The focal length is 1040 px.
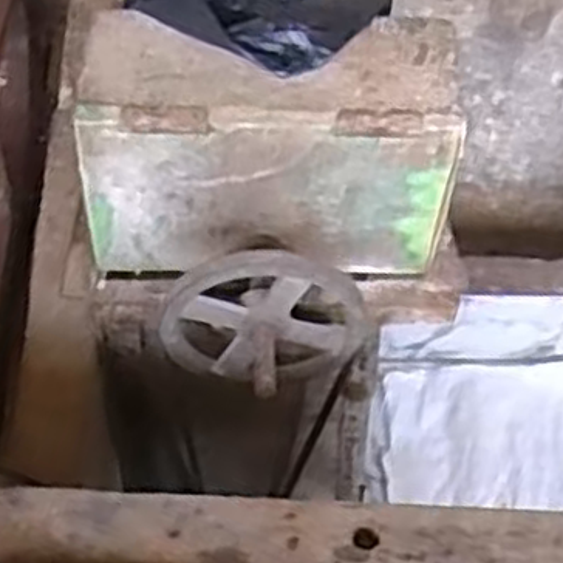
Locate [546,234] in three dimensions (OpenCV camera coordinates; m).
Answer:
(0.516, -0.092, 2.032)

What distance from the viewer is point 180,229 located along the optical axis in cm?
104.2

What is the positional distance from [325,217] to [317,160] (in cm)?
7.5

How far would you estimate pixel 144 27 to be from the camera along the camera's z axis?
3.220 ft

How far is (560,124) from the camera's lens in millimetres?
1976

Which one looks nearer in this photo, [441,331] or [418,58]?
[418,58]

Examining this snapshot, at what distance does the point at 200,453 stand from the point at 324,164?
1.381 ft

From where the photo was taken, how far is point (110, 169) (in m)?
0.976

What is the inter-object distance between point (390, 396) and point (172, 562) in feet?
3.465

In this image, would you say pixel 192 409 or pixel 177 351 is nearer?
pixel 177 351

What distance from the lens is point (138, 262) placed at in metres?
1.087

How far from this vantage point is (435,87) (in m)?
0.941

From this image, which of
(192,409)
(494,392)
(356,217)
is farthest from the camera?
(494,392)

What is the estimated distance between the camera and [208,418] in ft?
3.966

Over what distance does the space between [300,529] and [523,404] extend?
42.79 inches

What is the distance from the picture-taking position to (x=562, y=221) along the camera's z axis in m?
2.134

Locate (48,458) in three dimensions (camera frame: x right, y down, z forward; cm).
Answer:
(-24.4, 18.5, 108.4)

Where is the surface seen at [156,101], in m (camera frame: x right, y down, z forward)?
(-0.109, -0.158, 0.917)

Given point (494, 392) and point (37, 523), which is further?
point (494, 392)

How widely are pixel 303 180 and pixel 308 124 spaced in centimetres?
8.3

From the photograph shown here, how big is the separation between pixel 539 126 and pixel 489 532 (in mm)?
1356

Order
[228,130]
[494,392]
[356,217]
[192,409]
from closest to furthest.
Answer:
[228,130] → [356,217] → [192,409] → [494,392]

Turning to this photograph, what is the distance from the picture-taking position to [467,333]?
172.9cm
